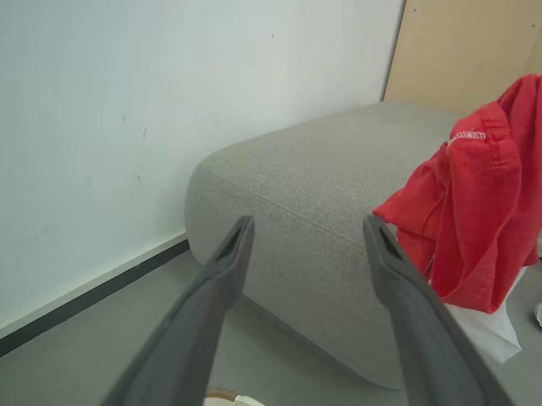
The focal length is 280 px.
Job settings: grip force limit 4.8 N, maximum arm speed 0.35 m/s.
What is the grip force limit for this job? 4.8 N
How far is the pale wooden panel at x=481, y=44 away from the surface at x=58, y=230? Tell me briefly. Roughly 1.392 m in a straight line.
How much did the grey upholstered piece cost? Can't tell from the photo
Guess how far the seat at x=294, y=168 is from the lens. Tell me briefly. Estimated at 0.490 m.
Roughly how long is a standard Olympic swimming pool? 50 metres
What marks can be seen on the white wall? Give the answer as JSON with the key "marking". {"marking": "small dark scuffs"}
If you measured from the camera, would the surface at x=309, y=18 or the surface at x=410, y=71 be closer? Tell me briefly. The surface at x=309, y=18.
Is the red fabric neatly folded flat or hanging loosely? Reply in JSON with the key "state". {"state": "hanging loosely"}
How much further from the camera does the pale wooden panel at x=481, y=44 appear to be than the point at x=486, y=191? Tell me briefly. The pale wooden panel at x=481, y=44 is farther by 0.735 m.
